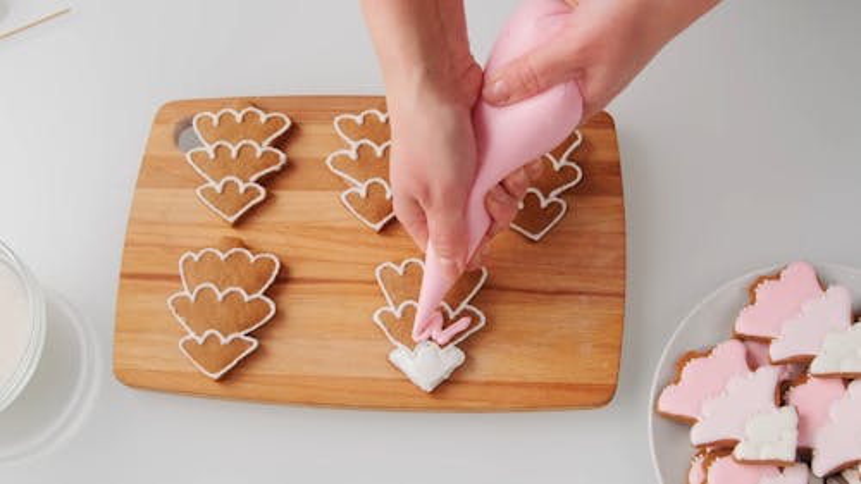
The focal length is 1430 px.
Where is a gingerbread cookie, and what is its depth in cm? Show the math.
Pixel: (222, 304)
Endpoints: (205, 374), (238, 240)
Apparent size = √((238 - 205)² + (374 - 240)²) = 138 px
True size ≈ 10.1 cm
Depth = focal length · true size / apparent size = 1430 · 10.1 / 138 = 104.7 cm
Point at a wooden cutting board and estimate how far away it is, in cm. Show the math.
Pixel: (341, 286)
Endpoints: (124, 255), (624, 310)
Apparent size = √((624 - 124)² + (310 - 255)²) = 503 px
True size ≈ 36.7 cm
Depth = focal length · true size / apparent size = 1430 · 36.7 / 503 = 104.3 cm
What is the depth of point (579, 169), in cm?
107.4
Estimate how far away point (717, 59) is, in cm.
114.8
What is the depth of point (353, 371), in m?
1.029
